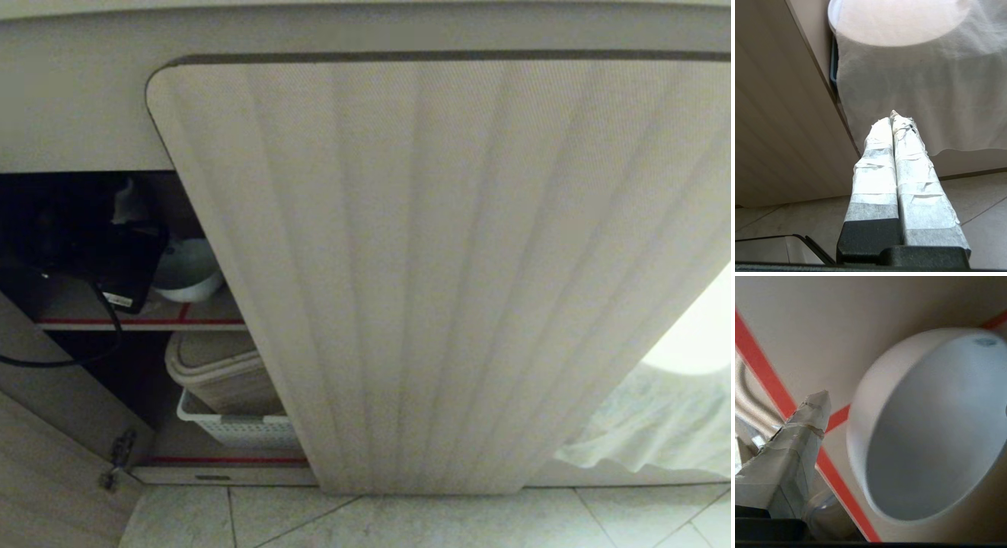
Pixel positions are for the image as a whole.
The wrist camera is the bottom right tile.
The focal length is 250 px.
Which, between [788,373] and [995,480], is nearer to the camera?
[788,373]

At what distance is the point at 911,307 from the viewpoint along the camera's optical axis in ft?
0.534

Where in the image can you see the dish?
[934, 427]

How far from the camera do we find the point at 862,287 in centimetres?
14.3

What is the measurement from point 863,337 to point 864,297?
23mm

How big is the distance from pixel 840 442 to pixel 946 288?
13.3cm

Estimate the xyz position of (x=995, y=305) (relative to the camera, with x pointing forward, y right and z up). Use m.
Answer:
(0.194, 0.103, 0.089)

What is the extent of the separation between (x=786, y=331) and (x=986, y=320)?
158 millimetres

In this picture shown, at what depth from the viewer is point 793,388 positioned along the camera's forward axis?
14.9 cm

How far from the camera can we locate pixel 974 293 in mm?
180

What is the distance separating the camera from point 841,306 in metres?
0.143

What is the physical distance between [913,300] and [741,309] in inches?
3.97

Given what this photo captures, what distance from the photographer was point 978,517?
0.330 metres

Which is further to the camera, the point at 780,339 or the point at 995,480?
the point at 995,480

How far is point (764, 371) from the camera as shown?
13.8cm

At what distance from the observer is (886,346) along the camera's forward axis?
0.167 metres

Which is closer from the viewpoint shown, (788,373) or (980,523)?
(788,373)

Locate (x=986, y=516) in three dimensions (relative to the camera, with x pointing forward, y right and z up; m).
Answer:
(0.341, 0.170, -0.155)
